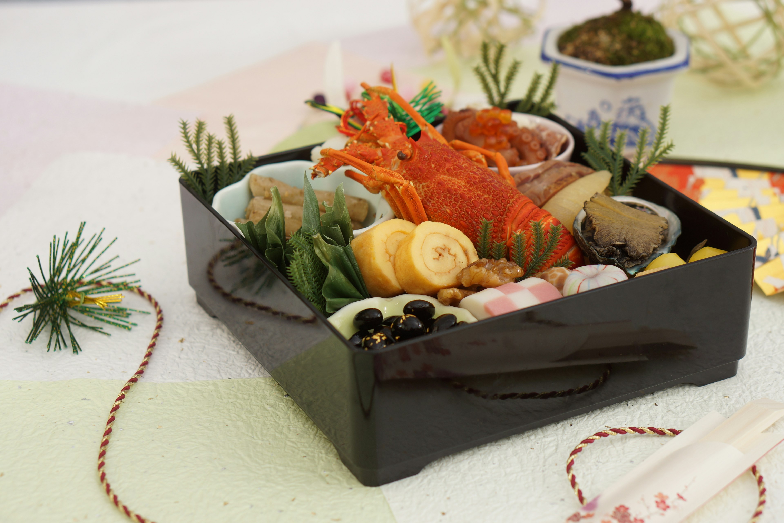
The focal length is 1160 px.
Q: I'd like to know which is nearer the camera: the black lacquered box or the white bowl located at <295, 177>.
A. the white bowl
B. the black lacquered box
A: B
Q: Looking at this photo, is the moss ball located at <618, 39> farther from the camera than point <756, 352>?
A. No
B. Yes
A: B
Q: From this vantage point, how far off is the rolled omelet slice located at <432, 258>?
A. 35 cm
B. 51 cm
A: B
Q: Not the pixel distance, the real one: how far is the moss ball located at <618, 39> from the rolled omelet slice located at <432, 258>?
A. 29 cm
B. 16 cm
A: A
